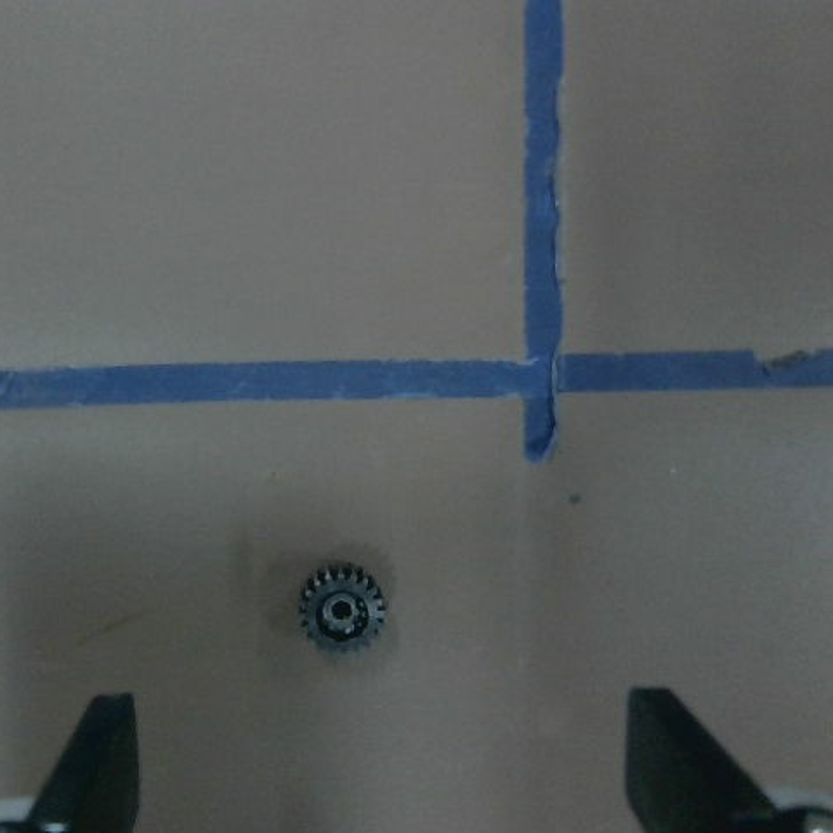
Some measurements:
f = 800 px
The small black toothed bearing gear at [341, 597] has a depth from the camera of 0.207 m.
The width of the small black toothed bearing gear at [341, 597] is 0.022 m.
